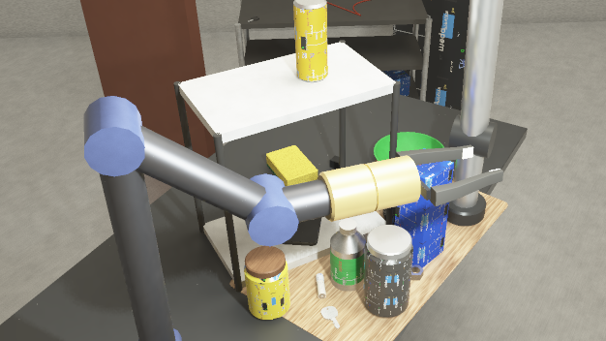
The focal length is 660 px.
From where the picture was taken, the can at pixel (x=311, y=38) is about 42.0 inches away.
Seen from the camera, the sponge at pixel (x=291, y=166) lies at a depth of 56.6 inches.
From the viewpoint of this photo, the key at pixel (x=330, y=315) is 44.4 inches away.
Going straight from the bottle at pixel (x=347, y=257) to the sponge at pixel (x=291, y=166) covers 14.3 inches.
From the lens, the bottle at pixel (x=347, y=257) is about 44.3 inches away.
